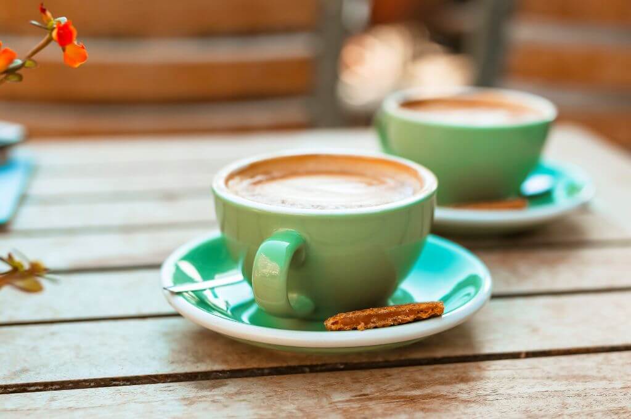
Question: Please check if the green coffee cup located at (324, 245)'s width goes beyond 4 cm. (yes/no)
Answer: Yes

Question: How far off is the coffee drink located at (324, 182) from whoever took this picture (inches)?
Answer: 20.9

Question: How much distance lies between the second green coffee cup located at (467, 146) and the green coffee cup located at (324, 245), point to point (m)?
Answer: 0.185

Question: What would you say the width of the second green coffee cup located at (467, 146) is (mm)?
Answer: 96

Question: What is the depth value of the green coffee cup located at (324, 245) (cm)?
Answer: 46.2

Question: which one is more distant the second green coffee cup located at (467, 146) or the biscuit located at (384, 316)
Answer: second green coffee cup

